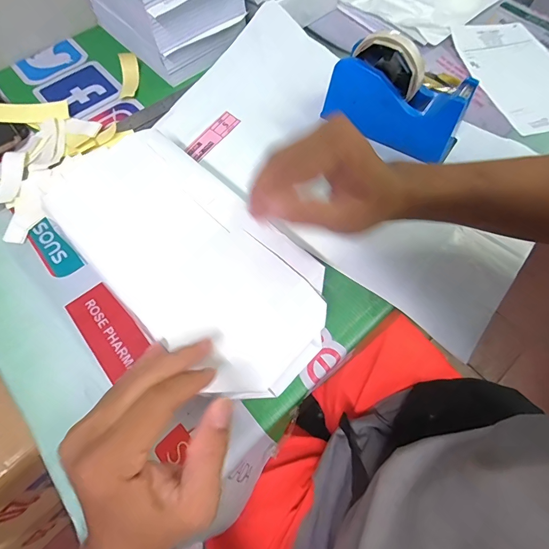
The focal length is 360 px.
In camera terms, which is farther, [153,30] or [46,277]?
[153,30]

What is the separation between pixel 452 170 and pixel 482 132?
8.78 inches

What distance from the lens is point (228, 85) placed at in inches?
17.97

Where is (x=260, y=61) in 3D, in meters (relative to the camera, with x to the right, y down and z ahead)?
(-0.018, -0.287, 0.468)

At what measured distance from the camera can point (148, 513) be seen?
0.646 feet

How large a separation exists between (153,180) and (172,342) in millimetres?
161

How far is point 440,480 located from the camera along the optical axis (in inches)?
11.91

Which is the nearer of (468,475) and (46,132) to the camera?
(468,475)

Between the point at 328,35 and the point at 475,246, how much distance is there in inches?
15.46

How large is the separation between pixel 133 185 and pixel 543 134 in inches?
19.33

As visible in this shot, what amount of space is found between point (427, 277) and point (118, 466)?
30.6 centimetres

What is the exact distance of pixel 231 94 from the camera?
45.4 cm

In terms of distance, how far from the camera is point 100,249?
320mm

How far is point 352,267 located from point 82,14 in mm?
554

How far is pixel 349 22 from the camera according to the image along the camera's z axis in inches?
21.06

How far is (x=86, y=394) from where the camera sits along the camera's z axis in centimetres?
32.3

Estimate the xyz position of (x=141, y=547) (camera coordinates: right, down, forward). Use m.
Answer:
(-0.073, 0.149, 0.207)

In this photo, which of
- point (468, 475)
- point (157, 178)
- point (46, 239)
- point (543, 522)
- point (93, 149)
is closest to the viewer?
point (543, 522)

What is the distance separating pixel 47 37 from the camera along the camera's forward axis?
527mm

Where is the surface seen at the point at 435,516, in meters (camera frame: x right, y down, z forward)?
(0.123, 0.182, 0.281)

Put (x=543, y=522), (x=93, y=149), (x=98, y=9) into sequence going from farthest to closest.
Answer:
1. (x=98, y=9)
2. (x=93, y=149)
3. (x=543, y=522)

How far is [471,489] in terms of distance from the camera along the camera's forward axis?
27.4 centimetres
